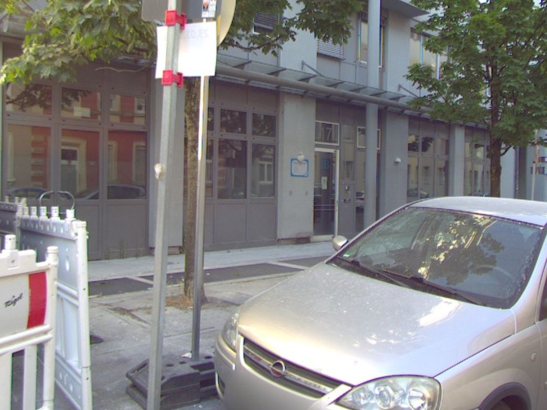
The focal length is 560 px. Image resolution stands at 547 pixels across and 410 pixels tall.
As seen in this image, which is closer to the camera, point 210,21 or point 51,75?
point 210,21

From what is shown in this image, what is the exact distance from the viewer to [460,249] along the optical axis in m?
3.57

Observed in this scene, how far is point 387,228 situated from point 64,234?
708 cm

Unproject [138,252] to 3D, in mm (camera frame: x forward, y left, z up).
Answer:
(10572, 2544, -853)

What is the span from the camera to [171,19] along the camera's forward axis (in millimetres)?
2282

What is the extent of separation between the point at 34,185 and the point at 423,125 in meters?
11.9

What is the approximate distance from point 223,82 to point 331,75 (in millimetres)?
3563

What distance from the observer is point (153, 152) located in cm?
1062

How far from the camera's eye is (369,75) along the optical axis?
46.5 feet

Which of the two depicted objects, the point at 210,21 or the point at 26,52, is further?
the point at 26,52

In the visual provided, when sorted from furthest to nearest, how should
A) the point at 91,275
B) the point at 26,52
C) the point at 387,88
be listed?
the point at 387,88 > the point at 91,275 > the point at 26,52

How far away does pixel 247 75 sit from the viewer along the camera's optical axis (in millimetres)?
10626

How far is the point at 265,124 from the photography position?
13471 millimetres

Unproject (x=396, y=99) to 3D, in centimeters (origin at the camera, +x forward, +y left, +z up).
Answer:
(1398, -306, 252)

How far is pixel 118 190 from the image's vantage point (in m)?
10.2

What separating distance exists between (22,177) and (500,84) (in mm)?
8430

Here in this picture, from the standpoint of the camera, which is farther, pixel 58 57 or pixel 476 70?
pixel 476 70

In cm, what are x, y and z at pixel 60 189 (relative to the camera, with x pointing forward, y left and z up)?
(947, 360, 26)

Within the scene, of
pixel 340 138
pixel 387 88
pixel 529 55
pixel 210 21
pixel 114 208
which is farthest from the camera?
pixel 340 138

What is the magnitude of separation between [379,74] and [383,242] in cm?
1254

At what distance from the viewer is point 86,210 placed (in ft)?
32.3

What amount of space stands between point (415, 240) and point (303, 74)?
8.66 m

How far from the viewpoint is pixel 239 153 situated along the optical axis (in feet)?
46.6
